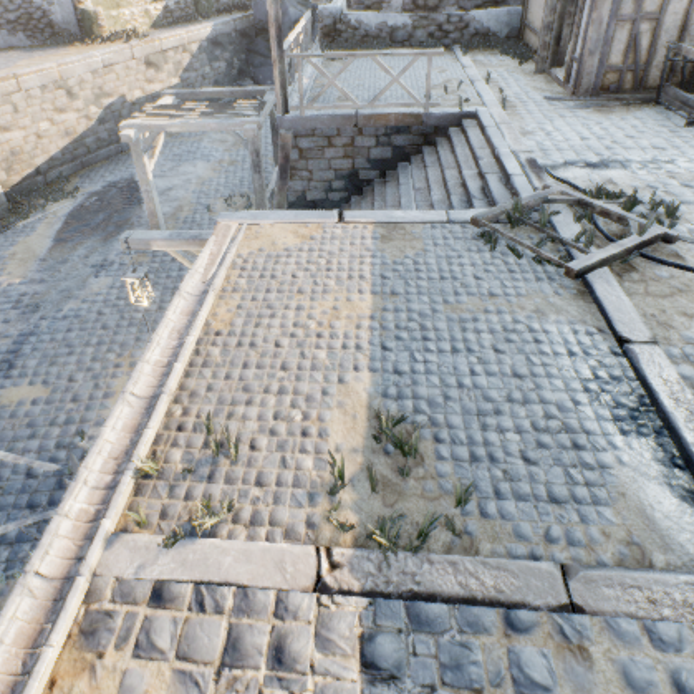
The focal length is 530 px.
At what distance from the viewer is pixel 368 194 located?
36.7 feet

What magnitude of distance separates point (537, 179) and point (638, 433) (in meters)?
4.50

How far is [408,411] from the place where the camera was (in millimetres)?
4372

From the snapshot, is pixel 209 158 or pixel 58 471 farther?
pixel 209 158

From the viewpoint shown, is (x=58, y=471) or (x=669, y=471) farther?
(x=58, y=471)

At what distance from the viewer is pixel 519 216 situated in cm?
643

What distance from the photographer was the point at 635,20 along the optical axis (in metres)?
9.55

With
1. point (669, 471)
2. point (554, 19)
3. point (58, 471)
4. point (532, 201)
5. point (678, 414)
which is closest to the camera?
point (669, 471)

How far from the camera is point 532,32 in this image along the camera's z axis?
13.4 meters

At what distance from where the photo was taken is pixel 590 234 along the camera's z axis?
19.2 feet

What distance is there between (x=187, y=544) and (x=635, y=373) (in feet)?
12.3

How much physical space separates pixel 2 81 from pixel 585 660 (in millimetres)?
18306

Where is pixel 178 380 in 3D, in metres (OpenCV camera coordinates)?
(-1.49, 0.27, 4.61)

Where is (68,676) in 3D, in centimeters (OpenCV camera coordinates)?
(-149, 173, 296)

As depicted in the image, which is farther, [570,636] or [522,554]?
[522,554]

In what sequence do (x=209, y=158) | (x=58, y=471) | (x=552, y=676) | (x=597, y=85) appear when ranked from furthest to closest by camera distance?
1. (x=209, y=158)
2. (x=597, y=85)
3. (x=58, y=471)
4. (x=552, y=676)

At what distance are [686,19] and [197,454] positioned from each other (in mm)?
11440

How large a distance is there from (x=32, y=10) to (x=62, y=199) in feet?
30.7

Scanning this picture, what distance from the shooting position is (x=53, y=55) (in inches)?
665

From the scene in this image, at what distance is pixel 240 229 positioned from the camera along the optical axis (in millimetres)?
6735

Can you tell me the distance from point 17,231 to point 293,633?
14694 mm

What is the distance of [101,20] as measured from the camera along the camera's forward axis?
59.8ft

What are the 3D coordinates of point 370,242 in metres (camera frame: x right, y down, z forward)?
(0.27, -1.31, 6.43)
